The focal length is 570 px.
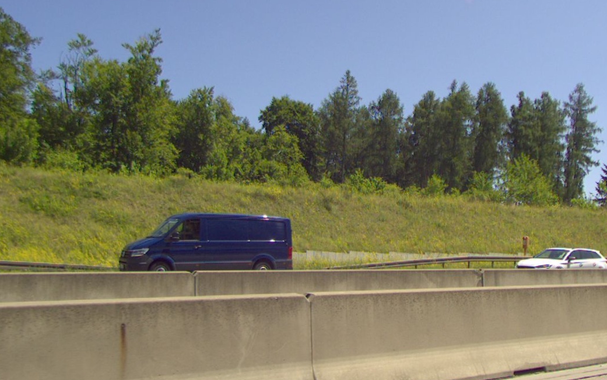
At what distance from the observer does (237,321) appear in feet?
16.7

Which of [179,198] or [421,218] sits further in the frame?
[421,218]

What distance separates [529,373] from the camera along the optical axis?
21.3ft

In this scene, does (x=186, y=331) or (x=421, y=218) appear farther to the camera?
(x=421, y=218)

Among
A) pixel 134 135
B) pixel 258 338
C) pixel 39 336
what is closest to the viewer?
pixel 39 336

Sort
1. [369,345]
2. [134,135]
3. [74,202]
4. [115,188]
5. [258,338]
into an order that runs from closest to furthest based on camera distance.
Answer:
1. [258,338]
2. [369,345]
3. [74,202]
4. [115,188]
5. [134,135]

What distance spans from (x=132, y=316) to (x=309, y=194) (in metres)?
35.1

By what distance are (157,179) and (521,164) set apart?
3723cm

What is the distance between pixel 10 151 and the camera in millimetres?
34118

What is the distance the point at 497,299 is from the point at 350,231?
30.0 metres

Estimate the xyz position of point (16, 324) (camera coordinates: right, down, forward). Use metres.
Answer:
(-2.11, 0.95, 4.21)

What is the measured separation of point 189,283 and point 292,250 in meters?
12.4

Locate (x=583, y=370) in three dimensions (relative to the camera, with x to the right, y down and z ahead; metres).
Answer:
(3.30, 2.05, 6.54)

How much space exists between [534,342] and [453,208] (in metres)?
39.8

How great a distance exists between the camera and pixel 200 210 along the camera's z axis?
33700 mm

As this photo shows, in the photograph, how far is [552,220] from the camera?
50.3 m

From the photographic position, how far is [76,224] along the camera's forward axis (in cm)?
2852

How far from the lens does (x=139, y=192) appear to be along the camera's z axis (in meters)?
33.4

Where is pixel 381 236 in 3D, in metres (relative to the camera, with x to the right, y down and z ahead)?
(5.16, 2.93, 37.59)

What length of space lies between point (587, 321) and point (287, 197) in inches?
1229

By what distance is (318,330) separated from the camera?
5530 millimetres

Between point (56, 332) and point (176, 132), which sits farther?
point (176, 132)

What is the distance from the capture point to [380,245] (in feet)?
117
